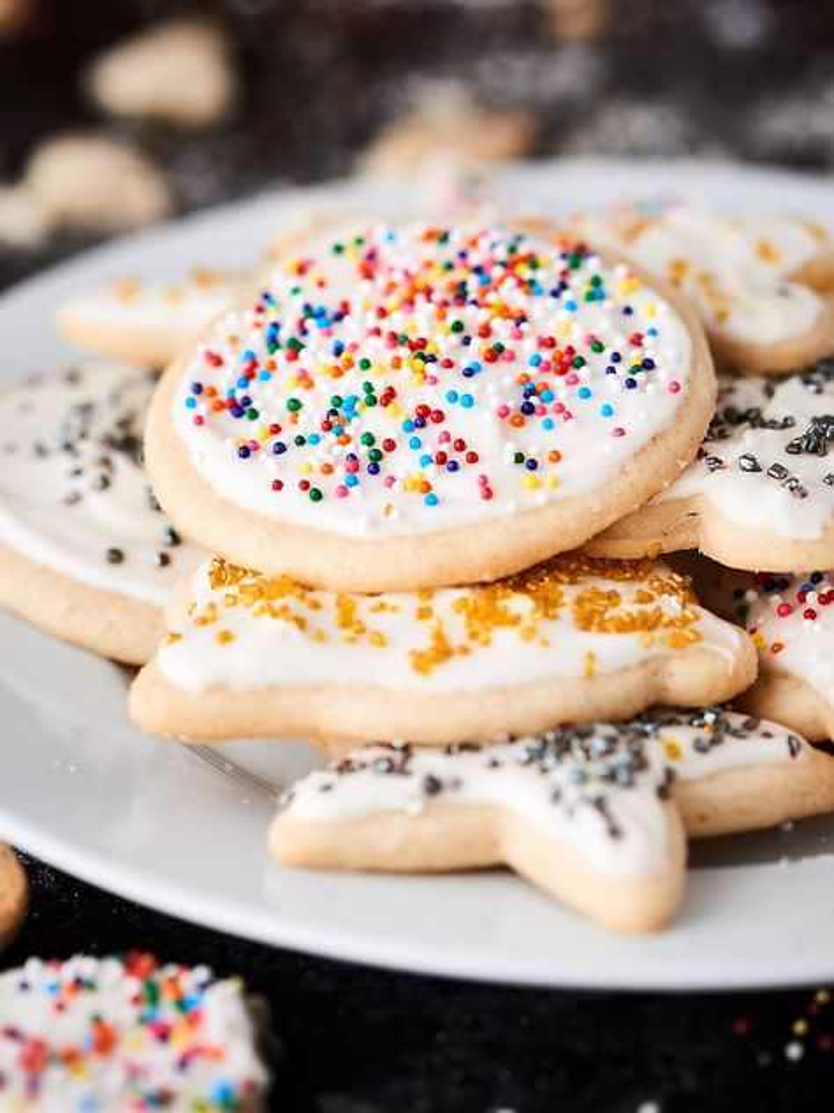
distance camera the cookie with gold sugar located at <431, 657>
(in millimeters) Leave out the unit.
268
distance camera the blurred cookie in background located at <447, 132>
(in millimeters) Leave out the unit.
511
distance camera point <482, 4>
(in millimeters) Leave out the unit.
568
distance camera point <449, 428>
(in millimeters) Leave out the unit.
287
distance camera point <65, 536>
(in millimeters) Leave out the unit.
309
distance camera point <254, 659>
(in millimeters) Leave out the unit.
268
